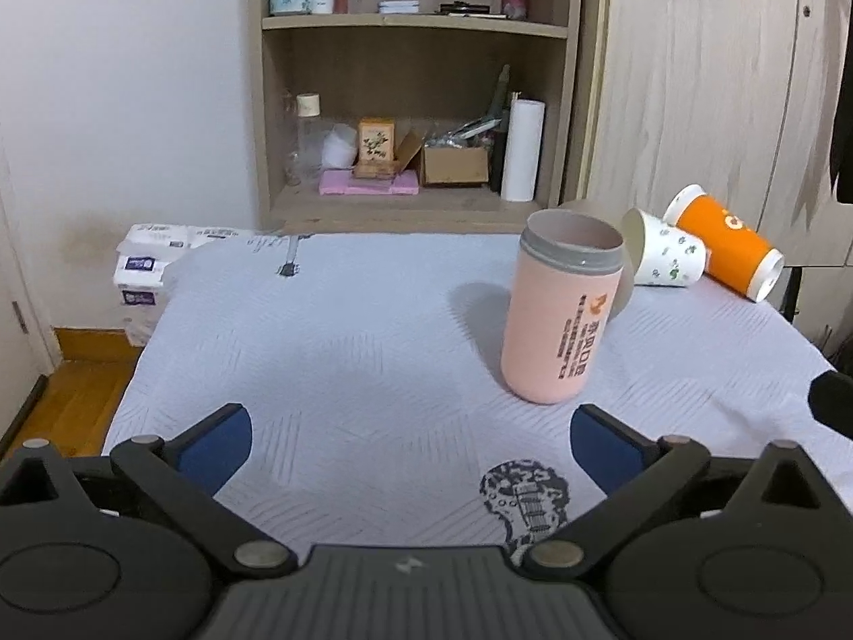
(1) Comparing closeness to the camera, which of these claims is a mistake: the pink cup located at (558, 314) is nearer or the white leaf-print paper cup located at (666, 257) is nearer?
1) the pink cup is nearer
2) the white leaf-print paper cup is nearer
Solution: 2
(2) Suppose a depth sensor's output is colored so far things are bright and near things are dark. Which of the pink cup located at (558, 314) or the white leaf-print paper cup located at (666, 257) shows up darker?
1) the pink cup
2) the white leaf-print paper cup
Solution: 1
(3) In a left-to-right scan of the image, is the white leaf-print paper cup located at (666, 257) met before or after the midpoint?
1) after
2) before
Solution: 1
